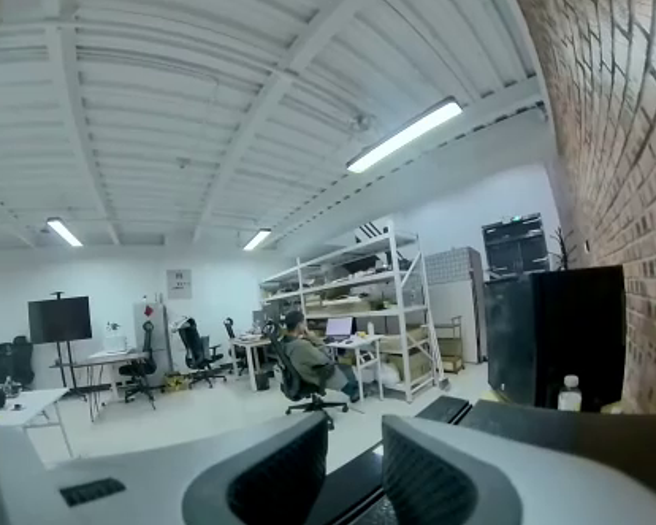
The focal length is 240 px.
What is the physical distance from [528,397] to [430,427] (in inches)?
31.74

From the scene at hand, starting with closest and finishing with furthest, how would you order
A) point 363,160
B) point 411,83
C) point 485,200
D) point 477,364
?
point 411,83, point 363,160, point 477,364, point 485,200

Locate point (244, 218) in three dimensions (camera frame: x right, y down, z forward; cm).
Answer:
(-151.6, -82.6, 430.3)

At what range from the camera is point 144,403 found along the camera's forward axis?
8.923ft

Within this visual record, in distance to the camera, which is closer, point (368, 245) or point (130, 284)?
point (368, 245)

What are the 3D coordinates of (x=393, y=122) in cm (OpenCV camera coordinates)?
(65.9, -147.6, 231.2)

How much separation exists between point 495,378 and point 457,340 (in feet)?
8.800

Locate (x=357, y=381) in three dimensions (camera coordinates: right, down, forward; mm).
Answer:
(308, 1283, 2364)

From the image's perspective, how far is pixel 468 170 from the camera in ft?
8.177

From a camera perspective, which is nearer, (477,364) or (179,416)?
(179,416)

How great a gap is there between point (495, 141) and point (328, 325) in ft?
9.677

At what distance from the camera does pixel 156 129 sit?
76.44 inches

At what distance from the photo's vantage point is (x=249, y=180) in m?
3.210

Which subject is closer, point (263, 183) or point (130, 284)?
point (263, 183)

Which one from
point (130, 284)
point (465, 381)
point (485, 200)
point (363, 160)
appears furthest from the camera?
point (130, 284)

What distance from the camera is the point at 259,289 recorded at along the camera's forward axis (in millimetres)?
4936

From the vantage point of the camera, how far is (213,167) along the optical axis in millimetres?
2763

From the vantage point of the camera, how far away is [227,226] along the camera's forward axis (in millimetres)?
4399

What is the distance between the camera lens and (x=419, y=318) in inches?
122.53

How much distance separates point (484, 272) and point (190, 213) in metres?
4.987

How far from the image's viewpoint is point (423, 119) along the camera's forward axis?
166.2 centimetres

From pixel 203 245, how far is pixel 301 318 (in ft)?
11.141

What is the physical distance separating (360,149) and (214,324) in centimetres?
394.7
